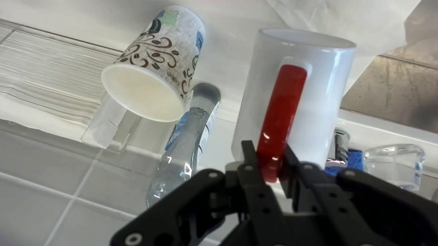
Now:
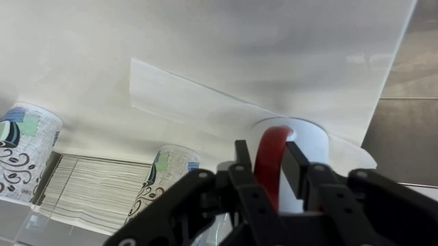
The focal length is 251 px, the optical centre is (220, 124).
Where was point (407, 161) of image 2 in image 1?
[383, 102]
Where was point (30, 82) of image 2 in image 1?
out of view
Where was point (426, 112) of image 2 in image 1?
[399, 69]
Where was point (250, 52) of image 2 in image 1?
out of view
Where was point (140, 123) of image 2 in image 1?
out of view
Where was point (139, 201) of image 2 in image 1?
[136, 46]
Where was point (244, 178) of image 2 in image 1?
on the gripper
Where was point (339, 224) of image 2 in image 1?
on the gripper
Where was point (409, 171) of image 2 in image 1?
[384, 109]
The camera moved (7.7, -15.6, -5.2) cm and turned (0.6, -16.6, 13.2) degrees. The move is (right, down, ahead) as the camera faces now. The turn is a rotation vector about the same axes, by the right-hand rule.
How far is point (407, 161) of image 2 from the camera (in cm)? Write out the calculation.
Same point in image 1: (383, 102)
Lens distortion: small
With the camera's turn undone = (383, 102) rotated by (-0.6, 16.6, -13.2) degrees = (500, 42)
Shift in y = 42 - 161 = -119 px
Pixels from centre = 42 - 124 = -82 px
Depth = (focal length · move down - pixels from centre · move ahead) / shift = (251 · (-15.6) - (-82) · (-5.2)) / (-119) = (-3915.6 - 426.4) / (-119) = -4342 / (-119) = 36.5 cm
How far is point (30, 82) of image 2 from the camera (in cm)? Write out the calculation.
Same point in image 1: out of view, so can't triangulate
Estimated depth ≈ 26.5 cm
